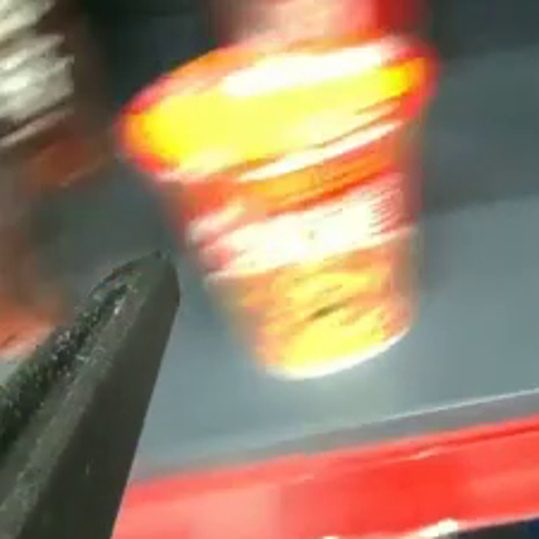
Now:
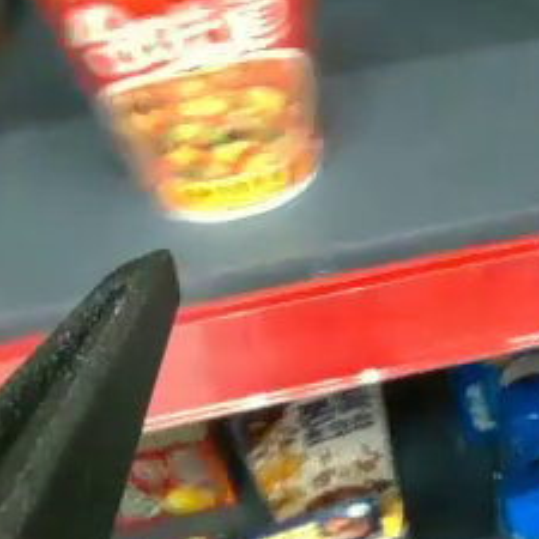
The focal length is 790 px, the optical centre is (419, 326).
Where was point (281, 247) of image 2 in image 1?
[368, 406]
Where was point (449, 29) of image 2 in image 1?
[526, 172]
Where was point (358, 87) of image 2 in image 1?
[445, 232]
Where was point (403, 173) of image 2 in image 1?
[481, 331]
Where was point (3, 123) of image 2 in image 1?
[115, 253]
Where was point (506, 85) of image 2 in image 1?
out of view
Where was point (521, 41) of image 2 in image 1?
out of view
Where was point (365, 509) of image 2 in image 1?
out of view
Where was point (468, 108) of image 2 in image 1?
out of view
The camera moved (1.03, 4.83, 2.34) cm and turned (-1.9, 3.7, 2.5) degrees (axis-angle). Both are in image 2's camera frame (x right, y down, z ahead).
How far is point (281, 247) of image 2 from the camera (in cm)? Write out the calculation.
Match in image 1: (368, 406)
Lens distortion: small
Corrected for the turn = (368, 406) rotated by (1.9, -3.7, -2.5) degrees = (320, 383)
Parallax in y = 383 - 247 = 136 px
Pixels from centre = 383 - 326 = 57 px
Depth = (focal length * move down - pixels from centre * move ahead) / parallax = (790 * 4.83 - 57 * 2.34) / 136 = (3815.7 - 133.38) / 136 = 3682.32 / 136 = 27.1 cm
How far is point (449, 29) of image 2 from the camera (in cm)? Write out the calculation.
Match in image 1: (526, 172)
Lens distortion: small
Corrected for the turn = (526, 172) rotated by (1.9, -3.7, -2.5) degrees = (468, 142)
Parallax in y = 142 - 29 = 113 px
Pixels from centre = 142 - 326 = -184 px
Depth = (focal length * move down - pixels from centre * move ahead) / parallax = (790 * 4.83 - (-184) * 2.34) / 113 = (3815.7 - (-430.56)) / 113 = 4246.26 / 113 = 37.6 cm
